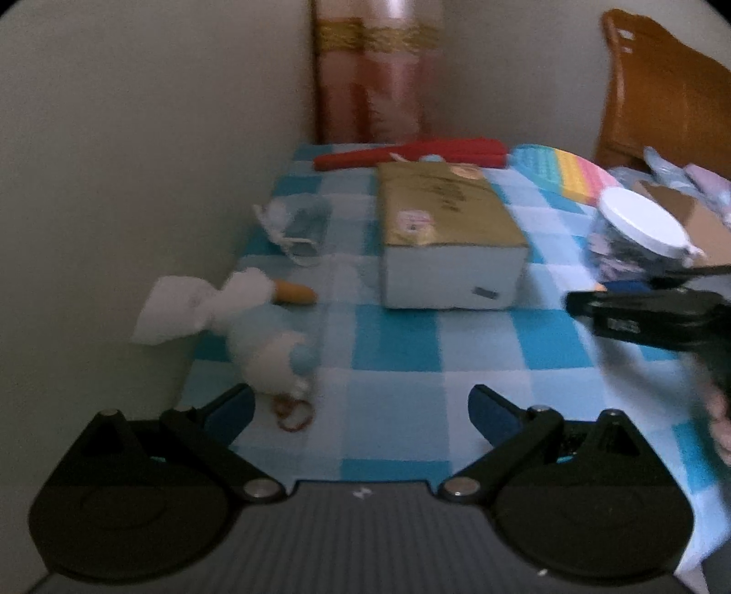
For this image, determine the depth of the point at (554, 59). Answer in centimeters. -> 77.5 cm
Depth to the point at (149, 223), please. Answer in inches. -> 6.1 in
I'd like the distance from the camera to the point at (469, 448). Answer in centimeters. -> 15.8 cm
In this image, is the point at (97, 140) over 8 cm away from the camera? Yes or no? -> yes
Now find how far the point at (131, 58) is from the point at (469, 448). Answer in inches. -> 10.4 in
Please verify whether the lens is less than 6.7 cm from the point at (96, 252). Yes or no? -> no
